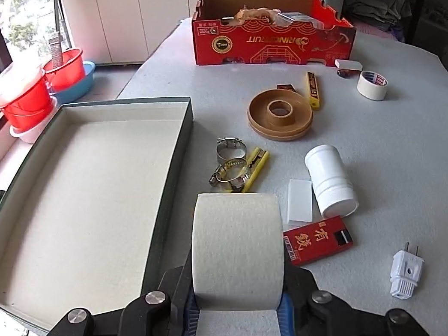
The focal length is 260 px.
<question>One statement says the plug @ (406, 268) is right of the image centre; another says it is left. Which should be rejected, the first or the second?</question>
<answer>The second</answer>
<question>Would the tray @ (76, 234) be right of centre in a horizontally flipped copy of this image?</question>
<answer>Yes</answer>
<question>Suppose the picture is mirrored left-to-right. Is the masking tape roll @ (237, 245) then to the right or left of the plug @ (406, 268)?</question>
<answer>Right</answer>
<question>Which of the plug @ (406, 268) or the round brown dish @ (280, 114) would a compact lightbox less easily hold for photographing?</question>
<answer>The round brown dish</answer>
<question>If the robot turned its wrist camera as little as possible so that the tray @ (76, 234) ended up dead centre, would it turn right or left?</question>
<answer>Left</answer>
